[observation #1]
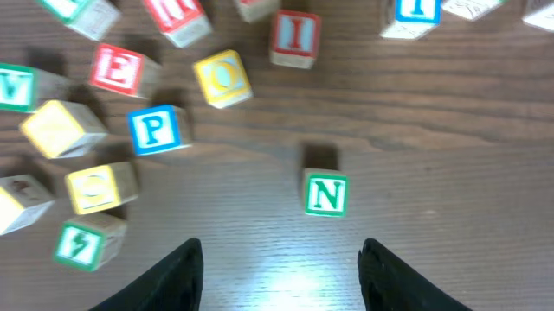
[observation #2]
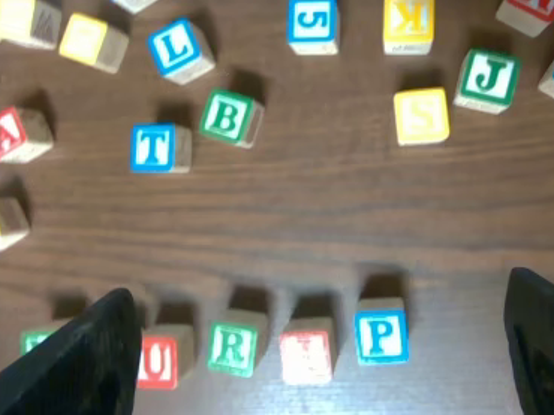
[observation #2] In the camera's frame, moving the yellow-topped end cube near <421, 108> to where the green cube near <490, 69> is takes 1.6 in right, 0.9 in up and 0.2 in back.
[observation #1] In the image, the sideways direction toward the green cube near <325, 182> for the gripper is right.
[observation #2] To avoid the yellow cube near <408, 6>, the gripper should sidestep left.
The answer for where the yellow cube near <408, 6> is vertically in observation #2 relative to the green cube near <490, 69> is up.
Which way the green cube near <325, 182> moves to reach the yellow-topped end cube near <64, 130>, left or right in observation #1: left.
